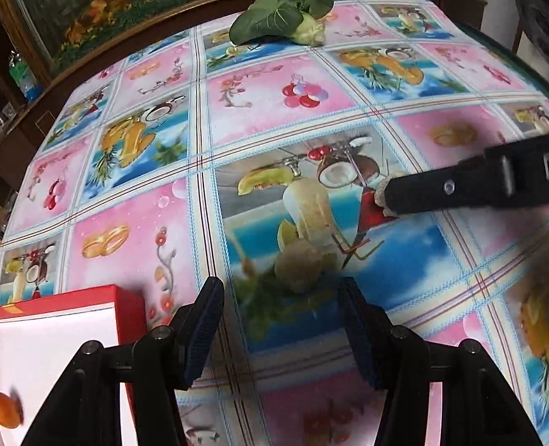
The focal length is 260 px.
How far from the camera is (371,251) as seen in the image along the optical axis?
0.422 feet

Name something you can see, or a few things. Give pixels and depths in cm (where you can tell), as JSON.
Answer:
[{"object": "green leafy vegetable", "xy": [280, 16], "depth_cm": 23.4}, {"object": "orange", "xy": [5, 409]}, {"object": "red box", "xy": [53, 299]}]

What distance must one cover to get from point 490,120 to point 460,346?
213mm

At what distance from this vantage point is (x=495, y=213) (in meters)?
0.12

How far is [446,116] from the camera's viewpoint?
6.60 inches

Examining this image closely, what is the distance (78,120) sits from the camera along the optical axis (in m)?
0.28

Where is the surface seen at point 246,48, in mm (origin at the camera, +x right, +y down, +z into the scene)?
(-39, -228, 282)

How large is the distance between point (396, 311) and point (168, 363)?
0.335 feet

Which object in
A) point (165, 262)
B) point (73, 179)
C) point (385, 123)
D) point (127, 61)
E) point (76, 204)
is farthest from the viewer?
point (127, 61)

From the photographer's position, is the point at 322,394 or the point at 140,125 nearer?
the point at 322,394

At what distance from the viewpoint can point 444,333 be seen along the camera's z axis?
0.10 m

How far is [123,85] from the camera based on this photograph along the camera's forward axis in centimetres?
30.0

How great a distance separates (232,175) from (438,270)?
0.14 metres

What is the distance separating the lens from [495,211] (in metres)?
0.12

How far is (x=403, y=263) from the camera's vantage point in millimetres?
122

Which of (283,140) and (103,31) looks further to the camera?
(103,31)

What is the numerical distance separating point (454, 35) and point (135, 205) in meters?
0.50

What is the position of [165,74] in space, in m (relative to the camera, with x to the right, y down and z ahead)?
(-0.150, -0.200, 0.287)
